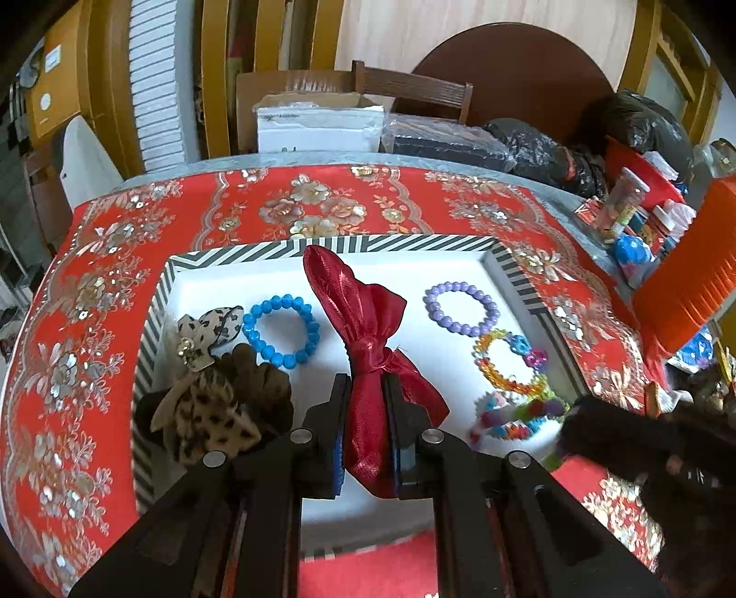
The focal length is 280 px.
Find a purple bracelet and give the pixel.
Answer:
(462, 307)

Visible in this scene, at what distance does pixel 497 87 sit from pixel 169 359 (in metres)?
1.23

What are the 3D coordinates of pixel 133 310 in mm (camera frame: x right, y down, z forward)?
(-226, 1, 203)

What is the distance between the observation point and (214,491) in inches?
2.08

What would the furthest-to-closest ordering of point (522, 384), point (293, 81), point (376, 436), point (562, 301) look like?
1. point (293, 81)
2. point (562, 301)
3. point (522, 384)
4. point (376, 436)

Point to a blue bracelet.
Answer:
(281,331)

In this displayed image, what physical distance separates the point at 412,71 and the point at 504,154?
21.34 inches

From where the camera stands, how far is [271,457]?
0.229 feet

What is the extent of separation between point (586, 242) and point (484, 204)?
0.842 ft

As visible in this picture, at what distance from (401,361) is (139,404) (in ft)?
0.51

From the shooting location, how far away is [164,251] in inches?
9.96

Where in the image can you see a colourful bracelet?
(515, 421)

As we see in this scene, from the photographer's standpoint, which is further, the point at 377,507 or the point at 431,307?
the point at 431,307

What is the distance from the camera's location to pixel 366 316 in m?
0.12

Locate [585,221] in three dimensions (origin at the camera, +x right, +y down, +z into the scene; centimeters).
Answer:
(50.9, -20.6, 49.6)

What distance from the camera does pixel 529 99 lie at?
768mm

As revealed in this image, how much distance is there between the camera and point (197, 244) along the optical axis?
0.871 feet

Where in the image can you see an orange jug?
(690, 285)

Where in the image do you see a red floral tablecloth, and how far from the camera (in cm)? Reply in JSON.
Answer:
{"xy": [322, 207], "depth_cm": 33.2}

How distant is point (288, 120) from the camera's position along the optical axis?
0.44 metres

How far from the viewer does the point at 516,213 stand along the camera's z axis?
41.4 cm

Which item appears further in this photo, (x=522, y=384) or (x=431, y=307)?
(x=431, y=307)

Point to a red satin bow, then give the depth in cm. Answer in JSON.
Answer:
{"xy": [363, 331], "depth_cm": 12.1}
